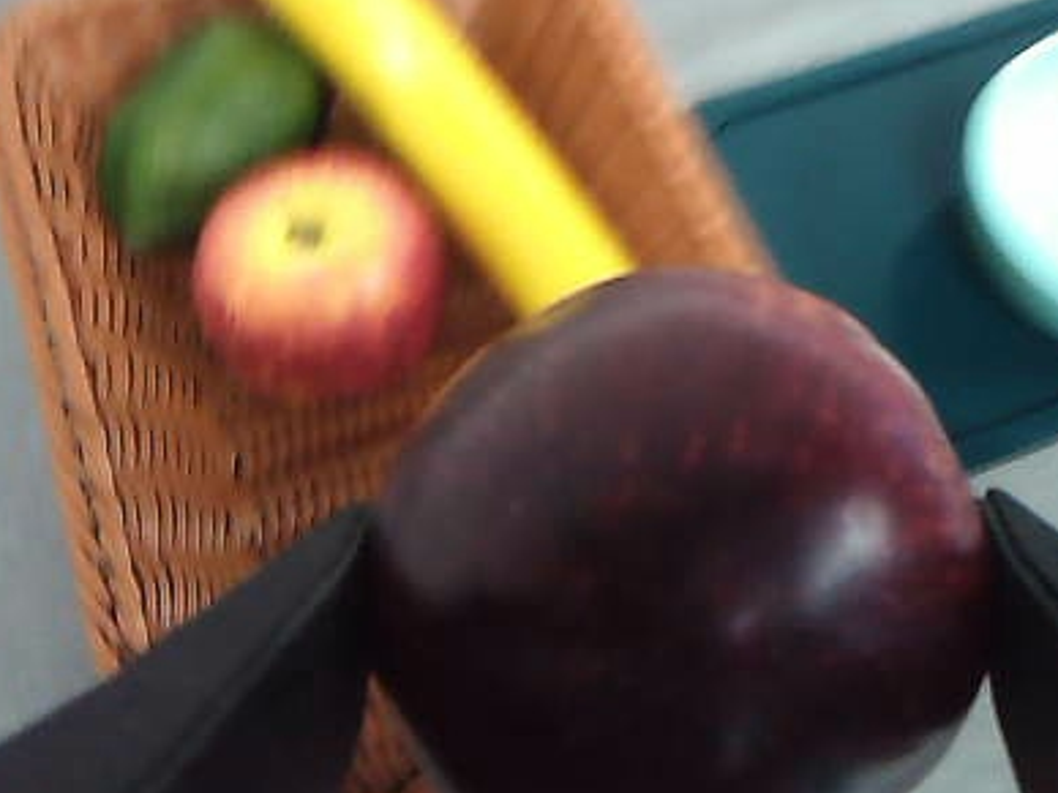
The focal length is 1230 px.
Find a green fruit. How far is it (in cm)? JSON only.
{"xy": [208, 115], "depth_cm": 36.9}
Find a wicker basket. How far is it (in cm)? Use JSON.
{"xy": [66, 401], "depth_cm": 32.9}
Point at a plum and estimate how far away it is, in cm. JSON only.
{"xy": [688, 576], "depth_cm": 9.5}
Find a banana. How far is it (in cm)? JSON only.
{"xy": [432, 102], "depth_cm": 38.2}
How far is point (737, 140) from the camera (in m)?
0.456
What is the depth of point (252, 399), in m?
0.382
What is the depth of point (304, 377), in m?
0.343
